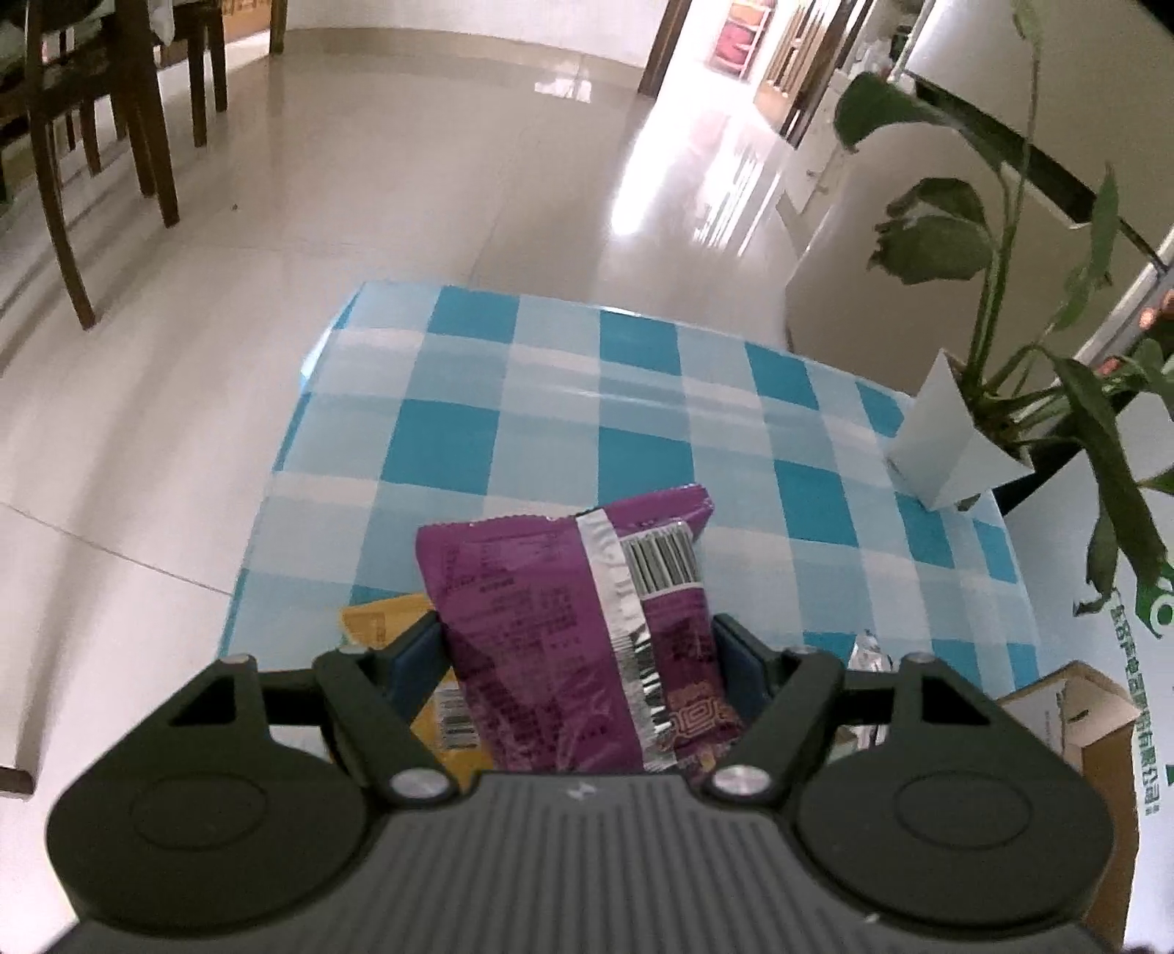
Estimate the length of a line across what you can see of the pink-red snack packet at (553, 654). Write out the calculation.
Actual size ≈ 6.6 cm
Endpoints: (455, 670), (710, 630)
Size in pixels = sqrt((710 - 455)^2 + (670 - 630)^2) = 258 px
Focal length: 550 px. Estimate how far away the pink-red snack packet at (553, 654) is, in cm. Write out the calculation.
Distance = focal length * actual size / size in pixels = 550 * 6.6 / 258 = 14.1 cm
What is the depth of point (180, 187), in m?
0.840
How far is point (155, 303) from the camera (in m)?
0.646
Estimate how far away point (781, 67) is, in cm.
211.7
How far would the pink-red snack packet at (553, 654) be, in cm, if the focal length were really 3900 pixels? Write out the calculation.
Distance = focal length * actual size / size in pixels = 3900 * 6.6 / 258 = 99.8 cm
